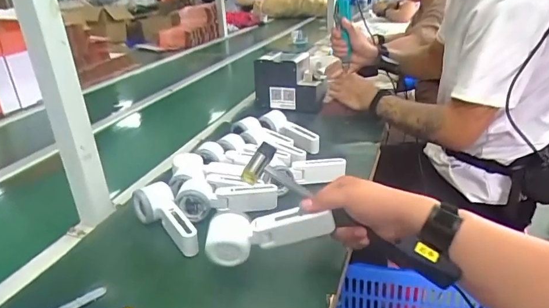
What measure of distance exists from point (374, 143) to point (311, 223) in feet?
1.586

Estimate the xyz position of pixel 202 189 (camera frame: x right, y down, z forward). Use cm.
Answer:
(-12.3, 6.0, 70.9)

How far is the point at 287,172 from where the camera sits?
74.1cm

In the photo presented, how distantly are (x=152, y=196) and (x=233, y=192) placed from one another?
0.129 meters

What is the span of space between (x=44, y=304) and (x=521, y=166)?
95.6cm

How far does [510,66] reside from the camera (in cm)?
77.8

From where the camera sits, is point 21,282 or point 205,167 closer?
point 21,282

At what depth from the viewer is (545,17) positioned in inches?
29.85

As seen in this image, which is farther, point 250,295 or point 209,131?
point 209,131

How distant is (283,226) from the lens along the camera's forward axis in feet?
1.726

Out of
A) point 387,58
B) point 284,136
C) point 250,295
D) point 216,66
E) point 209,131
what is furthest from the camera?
point 216,66

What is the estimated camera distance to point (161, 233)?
64.9cm

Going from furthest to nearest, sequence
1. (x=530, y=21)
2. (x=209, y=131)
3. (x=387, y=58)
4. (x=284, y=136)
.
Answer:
(x=387, y=58) → (x=209, y=131) → (x=284, y=136) → (x=530, y=21)

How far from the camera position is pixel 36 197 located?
1.197m

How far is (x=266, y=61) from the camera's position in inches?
43.93

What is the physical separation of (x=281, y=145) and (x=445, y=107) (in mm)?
366

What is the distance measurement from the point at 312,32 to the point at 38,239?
1594 millimetres

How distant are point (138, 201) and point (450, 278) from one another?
470 millimetres

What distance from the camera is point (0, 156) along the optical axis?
140.6cm

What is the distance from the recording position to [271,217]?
0.539 metres

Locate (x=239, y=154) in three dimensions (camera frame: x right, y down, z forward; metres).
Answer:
(-0.068, 0.001, 0.825)

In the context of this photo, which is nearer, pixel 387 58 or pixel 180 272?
pixel 180 272

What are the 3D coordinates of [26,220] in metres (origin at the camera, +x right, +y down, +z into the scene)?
(-0.726, 0.195, 1.208)
